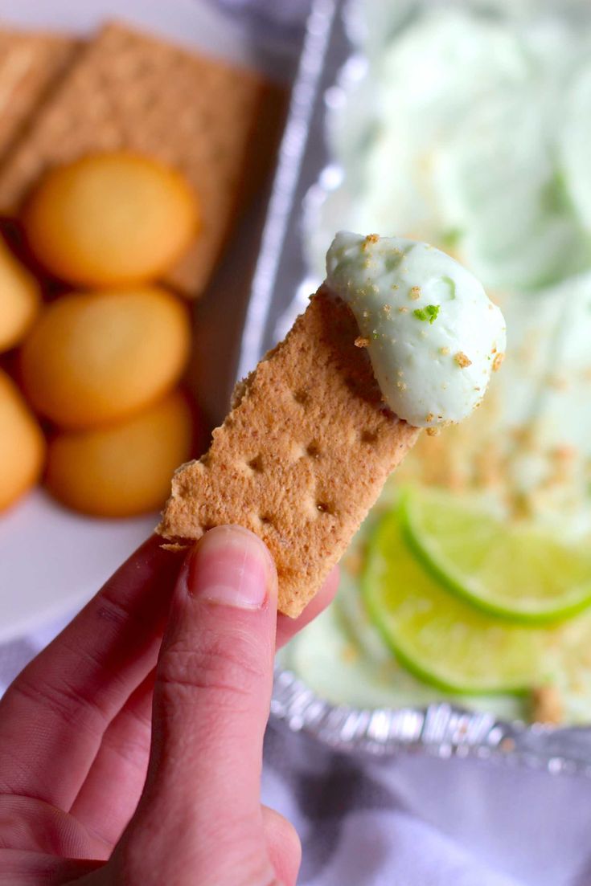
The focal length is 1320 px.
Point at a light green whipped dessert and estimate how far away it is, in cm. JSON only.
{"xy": [419, 325], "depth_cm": 19.8}
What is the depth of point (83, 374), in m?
0.302
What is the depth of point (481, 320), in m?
0.201
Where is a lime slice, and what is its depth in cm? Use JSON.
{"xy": [443, 626], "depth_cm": 31.5}
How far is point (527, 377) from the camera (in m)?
0.341
